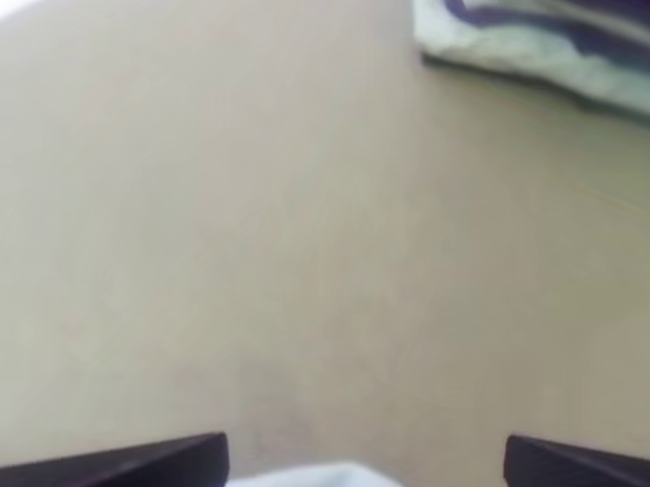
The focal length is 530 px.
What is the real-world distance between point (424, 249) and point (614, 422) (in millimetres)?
116

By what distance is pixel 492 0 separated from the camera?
261mm

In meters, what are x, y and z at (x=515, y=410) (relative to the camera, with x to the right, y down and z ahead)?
(0.078, 0.067, 0.196)

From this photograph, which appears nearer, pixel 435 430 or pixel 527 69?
pixel 435 430

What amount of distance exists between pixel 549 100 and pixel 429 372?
0.635ft

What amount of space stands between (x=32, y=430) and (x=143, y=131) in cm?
15.7

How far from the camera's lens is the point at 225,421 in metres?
0.188

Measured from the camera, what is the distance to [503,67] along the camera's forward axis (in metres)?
0.276

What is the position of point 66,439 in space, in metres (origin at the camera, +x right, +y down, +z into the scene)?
(-0.105, 0.074, 0.180)

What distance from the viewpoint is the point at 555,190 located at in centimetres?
25.7

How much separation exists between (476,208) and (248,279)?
11.3cm

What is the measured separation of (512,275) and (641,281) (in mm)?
76

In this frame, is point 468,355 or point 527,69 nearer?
point 468,355

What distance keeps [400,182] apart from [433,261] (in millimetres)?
45

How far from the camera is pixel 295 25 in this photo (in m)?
0.311

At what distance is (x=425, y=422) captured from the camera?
19.2 centimetres

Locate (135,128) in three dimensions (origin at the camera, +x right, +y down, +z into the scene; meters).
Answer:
(-0.100, -0.063, 0.261)

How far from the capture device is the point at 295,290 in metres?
0.219

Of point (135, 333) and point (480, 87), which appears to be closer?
point (135, 333)

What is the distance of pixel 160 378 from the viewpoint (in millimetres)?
195

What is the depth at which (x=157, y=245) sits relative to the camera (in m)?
0.226
